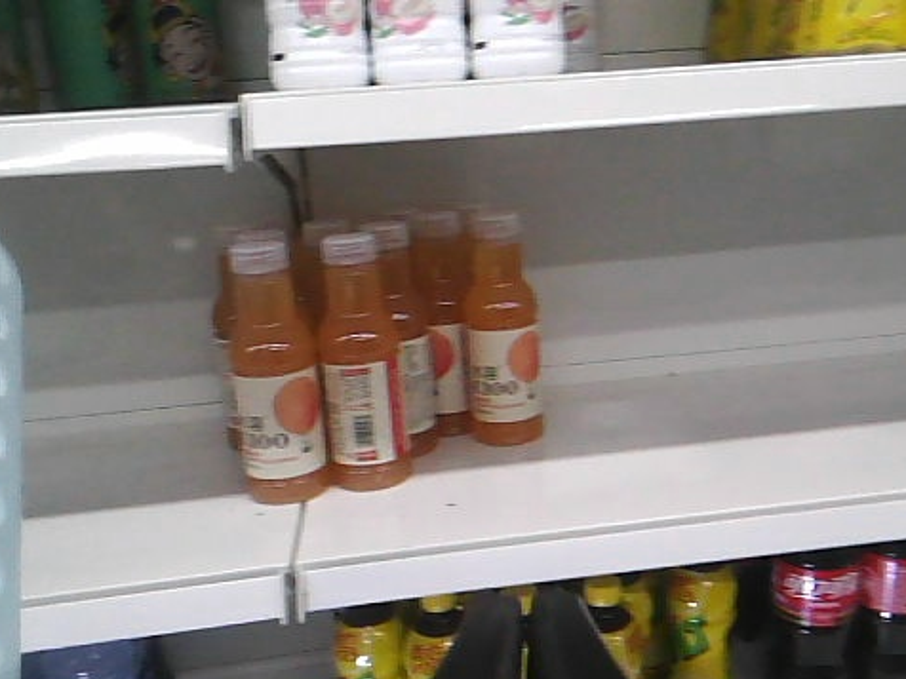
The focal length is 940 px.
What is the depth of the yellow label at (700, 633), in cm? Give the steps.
Actual size ≈ 5.1 cm
Opposite edges: (671, 633), (727, 634)
Size in the image = √((727 − 671)² + (634 − 633)²) = 56 px
Distance from the camera = focal length × actual size ÷ size in the image = 940 × 5.1 ÷ 56 = 85.6 cm
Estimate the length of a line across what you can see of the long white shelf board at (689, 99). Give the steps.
Actual size ≈ 2.9 cm
Opposite edges: (687, 67), (691, 120)
Size in the image = √((691 − 687)² + (120 − 67)²) = 53 px
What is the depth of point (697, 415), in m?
0.868
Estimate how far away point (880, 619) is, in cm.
89.2
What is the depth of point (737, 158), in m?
0.938
